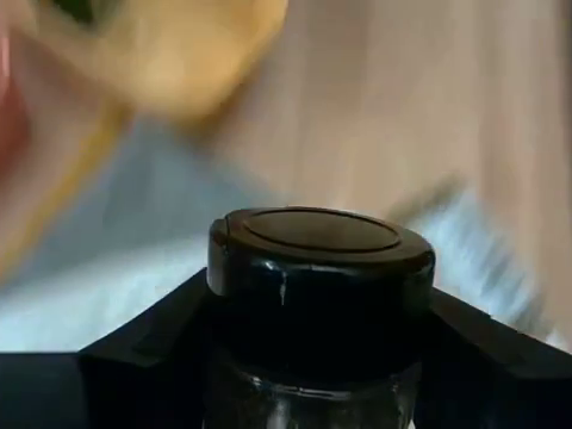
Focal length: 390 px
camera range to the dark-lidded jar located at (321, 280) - 2.5 in.
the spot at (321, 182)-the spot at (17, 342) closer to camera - The spot at (17, 342).
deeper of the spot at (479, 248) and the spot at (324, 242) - The spot at (479, 248).
